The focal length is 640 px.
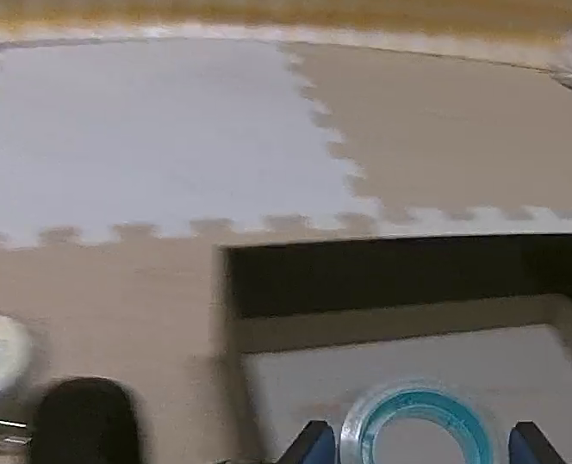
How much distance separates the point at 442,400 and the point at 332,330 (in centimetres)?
16.9

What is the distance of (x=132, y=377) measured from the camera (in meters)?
0.29

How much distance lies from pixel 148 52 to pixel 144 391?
0.38 meters

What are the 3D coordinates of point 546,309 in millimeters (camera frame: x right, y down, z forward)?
(145, 43, 337)

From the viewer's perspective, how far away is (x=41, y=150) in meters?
0.43

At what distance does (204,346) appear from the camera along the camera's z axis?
313mm

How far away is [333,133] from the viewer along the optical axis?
0.50 m

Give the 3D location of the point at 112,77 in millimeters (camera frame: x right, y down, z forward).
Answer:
(-153, -133, 530)

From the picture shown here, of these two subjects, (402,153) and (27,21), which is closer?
(402,153)

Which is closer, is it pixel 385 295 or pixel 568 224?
pixel 385 295

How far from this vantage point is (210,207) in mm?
402

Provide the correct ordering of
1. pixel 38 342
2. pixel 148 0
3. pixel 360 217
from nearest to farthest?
pixel 38 342, pixel 360 217, pixel 148 0

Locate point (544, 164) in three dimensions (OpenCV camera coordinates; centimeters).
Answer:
(21.7, -6.0, 51.2)

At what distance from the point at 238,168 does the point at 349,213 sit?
0.09 metres

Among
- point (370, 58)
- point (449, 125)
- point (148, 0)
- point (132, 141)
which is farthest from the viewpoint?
point (370, 58)

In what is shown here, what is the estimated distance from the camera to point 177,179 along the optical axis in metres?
0.42

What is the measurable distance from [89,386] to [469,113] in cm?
43.6

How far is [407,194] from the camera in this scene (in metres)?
0.44

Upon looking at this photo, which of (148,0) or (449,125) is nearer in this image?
(449,125)

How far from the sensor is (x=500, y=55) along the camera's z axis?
0.69 metres

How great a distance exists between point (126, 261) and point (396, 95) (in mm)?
319

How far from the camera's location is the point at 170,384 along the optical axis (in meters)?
0.29

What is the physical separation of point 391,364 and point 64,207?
0.728ft
